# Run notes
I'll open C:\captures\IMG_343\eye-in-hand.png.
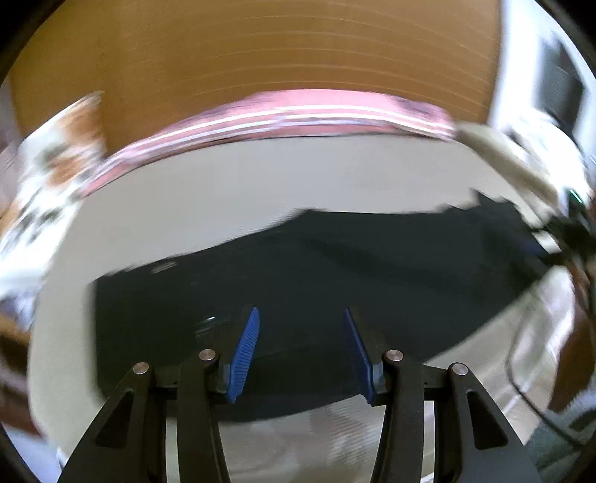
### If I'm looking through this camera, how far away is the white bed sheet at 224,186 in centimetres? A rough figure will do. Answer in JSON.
{"answer_cm": 38}

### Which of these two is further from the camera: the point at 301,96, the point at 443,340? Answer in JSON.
{"answer": "point at 301,96"}

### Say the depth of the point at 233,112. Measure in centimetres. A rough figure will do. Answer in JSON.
{"answer_cm": 45}

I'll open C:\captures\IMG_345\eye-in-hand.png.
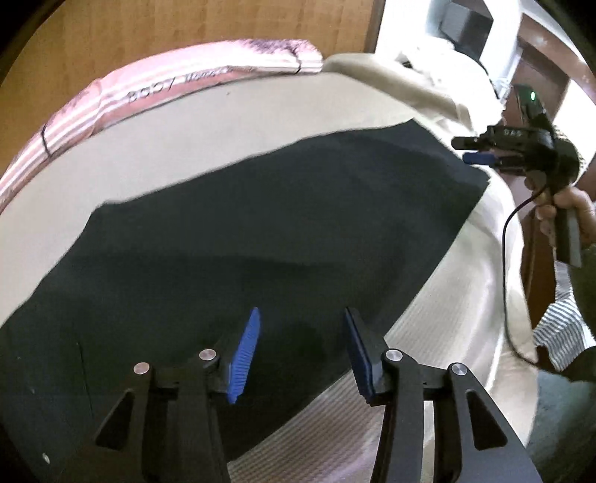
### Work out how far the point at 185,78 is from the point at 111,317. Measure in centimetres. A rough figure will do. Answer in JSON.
{"answer_cm": 42}

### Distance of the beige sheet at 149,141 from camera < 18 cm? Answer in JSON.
{"answer": false}

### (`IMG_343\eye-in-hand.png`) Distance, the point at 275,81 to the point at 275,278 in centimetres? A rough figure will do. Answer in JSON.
{"answer_cm": 58}

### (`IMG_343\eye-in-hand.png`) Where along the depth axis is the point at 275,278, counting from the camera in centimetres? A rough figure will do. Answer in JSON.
{"answer_cm": 23}

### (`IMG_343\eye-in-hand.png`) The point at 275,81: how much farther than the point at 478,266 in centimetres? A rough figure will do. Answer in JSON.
{"answer_cm": 27}

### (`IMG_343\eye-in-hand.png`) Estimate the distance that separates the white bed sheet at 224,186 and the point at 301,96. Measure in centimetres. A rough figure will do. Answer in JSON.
{"answer_cm": 32}

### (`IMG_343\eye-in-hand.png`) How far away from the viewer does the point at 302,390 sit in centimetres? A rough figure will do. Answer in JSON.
{"answer_cm": 17}

